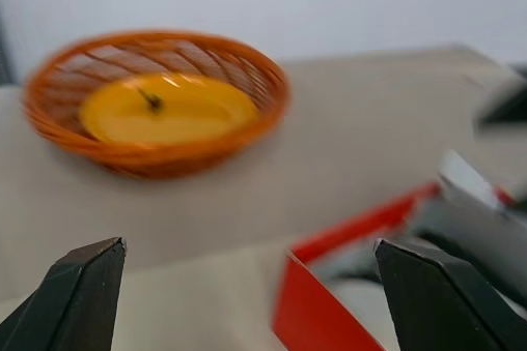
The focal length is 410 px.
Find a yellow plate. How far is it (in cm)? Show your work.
Pixel: (157, 108)
Opposite edges: (81, 108), (255, 108)
Apparent size = 255 - 81 = 174 px
True size ≈ 19.0 cm
Distance = focal length * true size / apparent size = 410 * 19.0 / 174 = 44.8 cm
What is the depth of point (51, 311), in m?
0.066
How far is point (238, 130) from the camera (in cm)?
37.8
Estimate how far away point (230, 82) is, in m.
0.487
